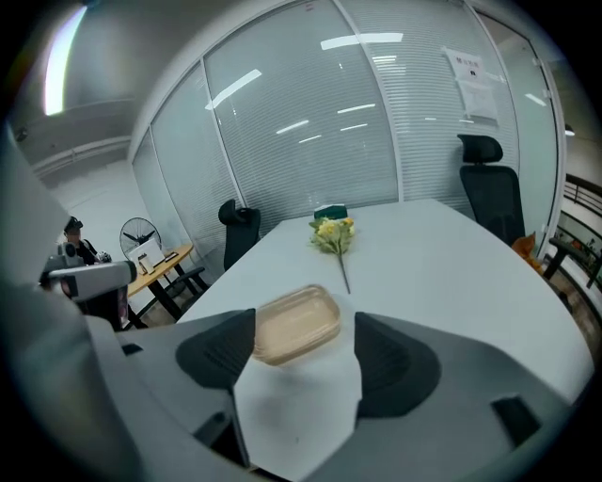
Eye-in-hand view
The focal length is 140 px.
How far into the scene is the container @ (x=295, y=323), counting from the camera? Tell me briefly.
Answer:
Along the camera's viewing axis, the container @ (x=295, y=323) is 9.9 inches out.
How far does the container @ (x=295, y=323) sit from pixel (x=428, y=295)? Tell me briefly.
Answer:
Straight-line distance, pixel (x=428, y=295) to the container @ (x=295, y=323): 10.7 inches.
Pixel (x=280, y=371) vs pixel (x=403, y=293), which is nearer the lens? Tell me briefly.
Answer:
Out of pixel (x=280, y=371) and pixel (x=403, y=293), closest to the camera is pixel (x=280, y=371).
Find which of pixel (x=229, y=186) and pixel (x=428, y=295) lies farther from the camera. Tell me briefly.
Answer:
Given pixel (x=229, y=186) and pixel (x=428, y=295), the farther one from the lens is pixel (x=229, y=186).
